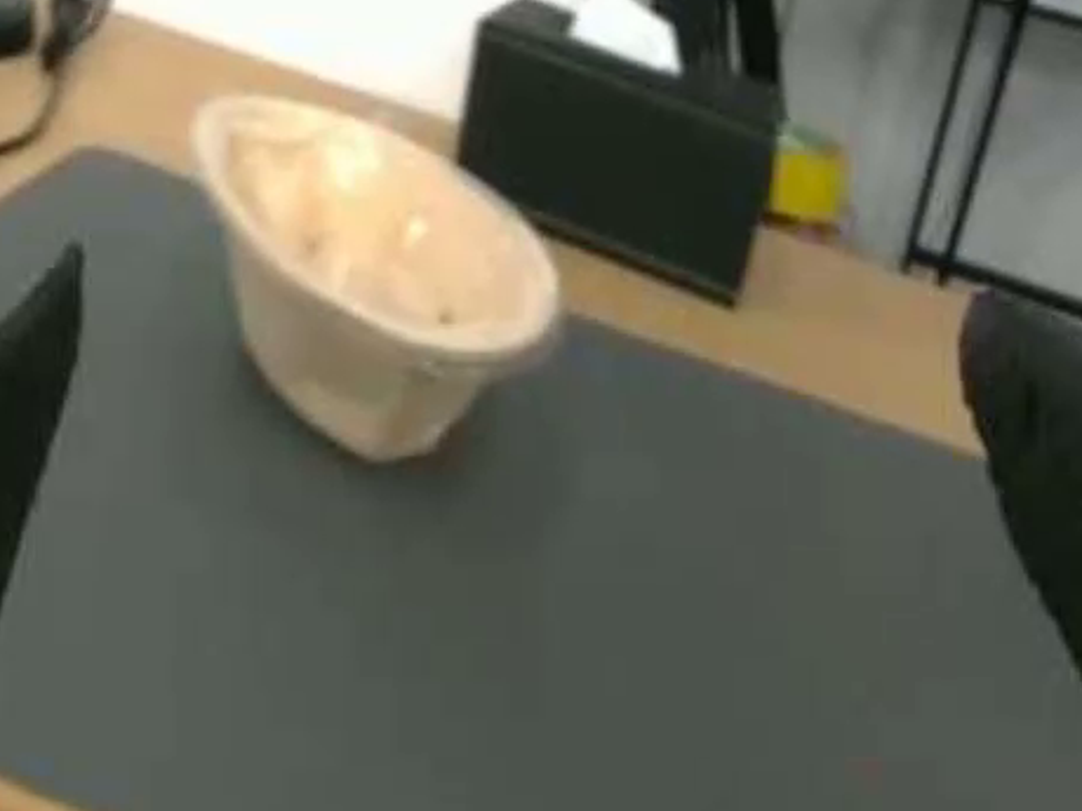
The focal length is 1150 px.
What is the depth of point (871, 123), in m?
3.21
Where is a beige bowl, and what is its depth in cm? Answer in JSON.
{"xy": [396, 344], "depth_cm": 41.9}
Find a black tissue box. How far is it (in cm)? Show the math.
Location: (631, 163)
Edges: (470, 91), (765, 201)
Size in the image = √((765 - 470)² + (201 - 91)²) = 315 px
True size ≈ 19.4 cm
Distance = focal length × true size / size in the image = 1150 × 19.4 / 315 = 70.8 cm
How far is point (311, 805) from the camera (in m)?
0.33
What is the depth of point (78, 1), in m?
0.86
